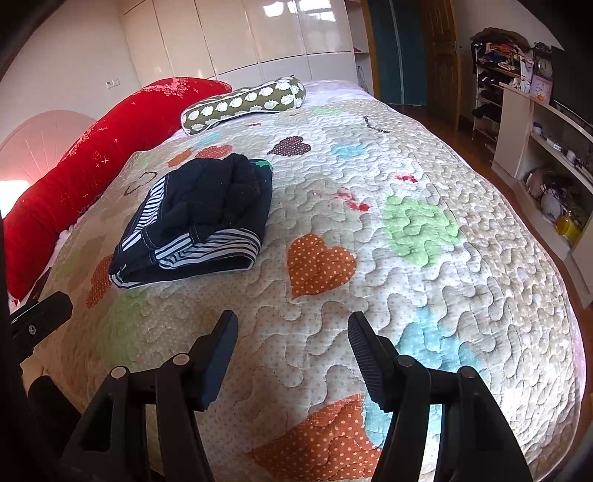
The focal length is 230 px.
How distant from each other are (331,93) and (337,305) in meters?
0.875

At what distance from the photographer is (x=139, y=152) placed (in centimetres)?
62.2

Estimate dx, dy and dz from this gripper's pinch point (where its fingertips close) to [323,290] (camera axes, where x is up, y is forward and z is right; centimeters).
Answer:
(1.2, 3.4, 2.2)

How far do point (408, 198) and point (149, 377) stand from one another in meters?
0.252

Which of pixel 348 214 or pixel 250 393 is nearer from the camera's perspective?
pixel 250 393

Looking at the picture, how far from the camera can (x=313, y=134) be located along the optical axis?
37.2 cm

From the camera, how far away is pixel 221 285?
0.614 feet

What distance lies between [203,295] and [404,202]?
21.0 centimetres

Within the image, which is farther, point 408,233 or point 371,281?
point 408,233

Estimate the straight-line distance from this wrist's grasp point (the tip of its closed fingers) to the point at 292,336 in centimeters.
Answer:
2.2

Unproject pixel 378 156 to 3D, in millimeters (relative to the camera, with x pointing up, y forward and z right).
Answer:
(134, 272, 117)

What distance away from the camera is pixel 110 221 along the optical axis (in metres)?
0.338

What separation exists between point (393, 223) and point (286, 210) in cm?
10.7

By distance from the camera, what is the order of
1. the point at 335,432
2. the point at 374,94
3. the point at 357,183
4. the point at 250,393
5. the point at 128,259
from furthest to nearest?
1. the point at 374,94
2. the point at 357,183
3. the point at 128,259
4. the point at 250,393
5. the point at 335,432

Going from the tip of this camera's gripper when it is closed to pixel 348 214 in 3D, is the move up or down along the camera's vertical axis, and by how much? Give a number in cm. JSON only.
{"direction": "up", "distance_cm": 7.6}

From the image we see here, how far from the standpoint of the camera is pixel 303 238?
200mm

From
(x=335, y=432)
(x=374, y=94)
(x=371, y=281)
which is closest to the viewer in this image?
(x=335, y=432)

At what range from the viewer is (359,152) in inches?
11.42

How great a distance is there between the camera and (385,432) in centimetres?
9.3

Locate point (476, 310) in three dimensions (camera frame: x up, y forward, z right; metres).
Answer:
(-0.040, 0.123, 0.135)

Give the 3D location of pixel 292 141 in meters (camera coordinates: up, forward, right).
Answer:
(0.204, 0.372, 0.001)

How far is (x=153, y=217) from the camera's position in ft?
0.691

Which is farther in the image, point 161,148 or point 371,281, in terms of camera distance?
point 161,148

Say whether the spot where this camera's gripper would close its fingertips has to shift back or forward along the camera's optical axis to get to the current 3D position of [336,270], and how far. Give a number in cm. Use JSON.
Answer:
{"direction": "forward", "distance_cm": 4.2}

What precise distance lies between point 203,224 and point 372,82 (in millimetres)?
2746

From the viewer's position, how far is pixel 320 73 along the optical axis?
5.078ft

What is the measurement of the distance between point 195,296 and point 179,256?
41 millimetres
